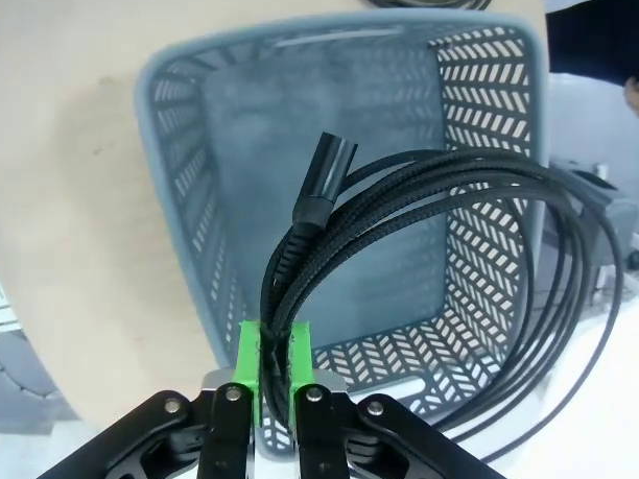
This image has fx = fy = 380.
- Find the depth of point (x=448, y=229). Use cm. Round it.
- I'd estimate 35 cm.
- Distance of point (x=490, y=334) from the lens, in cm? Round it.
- 31 cm.
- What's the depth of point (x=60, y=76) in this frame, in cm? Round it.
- Its depth is about 24 cm.
